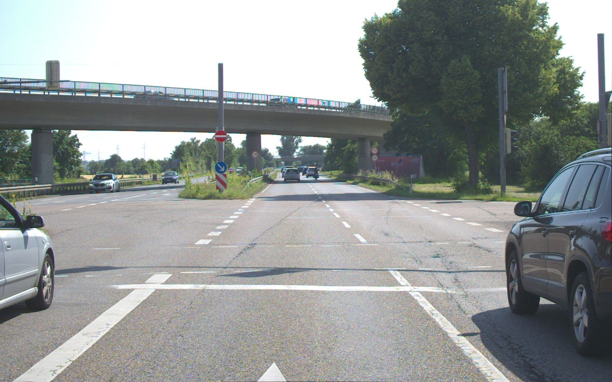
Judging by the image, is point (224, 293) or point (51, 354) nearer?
point (51, 354)

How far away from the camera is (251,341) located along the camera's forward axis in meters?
9.44

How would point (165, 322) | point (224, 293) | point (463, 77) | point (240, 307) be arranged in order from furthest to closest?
point (463, 77), point (224, 293), point (240, 307), point (165, 322)

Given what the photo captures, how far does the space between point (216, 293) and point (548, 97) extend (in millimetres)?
48415

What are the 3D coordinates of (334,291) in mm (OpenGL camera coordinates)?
(374, -1266, -13292)

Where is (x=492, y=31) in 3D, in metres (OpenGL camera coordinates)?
(10.34, 8.46, -59.96)

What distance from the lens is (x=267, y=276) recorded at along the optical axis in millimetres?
15050

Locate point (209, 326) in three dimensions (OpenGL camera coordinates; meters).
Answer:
(-0.88, -1.30, -10.24)

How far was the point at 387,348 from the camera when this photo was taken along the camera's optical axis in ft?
30.2

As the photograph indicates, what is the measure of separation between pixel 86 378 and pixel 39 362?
0.87 meters

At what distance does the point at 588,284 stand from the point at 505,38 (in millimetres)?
54192

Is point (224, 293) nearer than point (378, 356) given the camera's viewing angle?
No

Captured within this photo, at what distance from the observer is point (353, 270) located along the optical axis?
16.0 m

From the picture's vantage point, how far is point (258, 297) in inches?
498

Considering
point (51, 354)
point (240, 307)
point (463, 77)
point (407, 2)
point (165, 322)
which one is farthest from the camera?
point (407, 2)

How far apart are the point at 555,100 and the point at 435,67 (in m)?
6.88

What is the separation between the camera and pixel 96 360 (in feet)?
27.7

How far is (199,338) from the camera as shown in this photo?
9.62 meters

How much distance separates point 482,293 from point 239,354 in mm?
5405

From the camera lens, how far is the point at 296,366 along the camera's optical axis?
8.20 meters

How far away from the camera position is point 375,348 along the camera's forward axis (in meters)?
9.15

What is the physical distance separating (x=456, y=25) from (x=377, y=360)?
5370 centimetres
